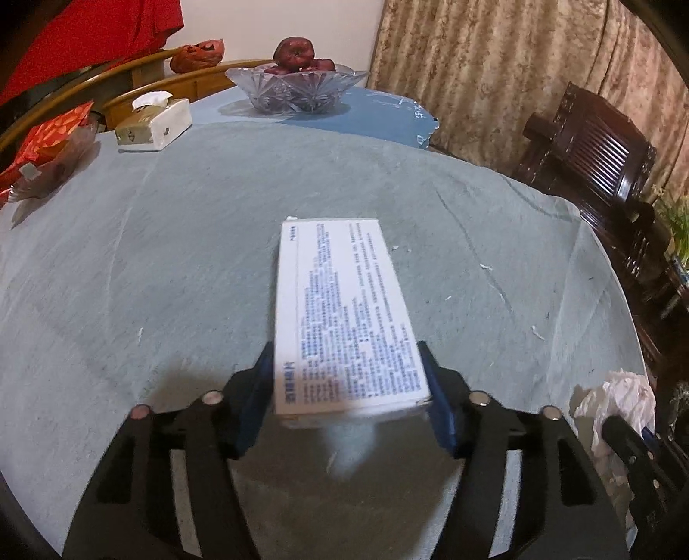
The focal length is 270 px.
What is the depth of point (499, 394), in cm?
12.1
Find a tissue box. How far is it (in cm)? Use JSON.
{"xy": [155, 122], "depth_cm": 24.4}
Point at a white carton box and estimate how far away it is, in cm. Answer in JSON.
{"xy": [345, 309], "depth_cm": 10.8}
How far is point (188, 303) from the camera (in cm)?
13.4
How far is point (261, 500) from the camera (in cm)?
7.8
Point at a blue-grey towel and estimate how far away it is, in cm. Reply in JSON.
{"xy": [172, 266], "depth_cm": 14.9}
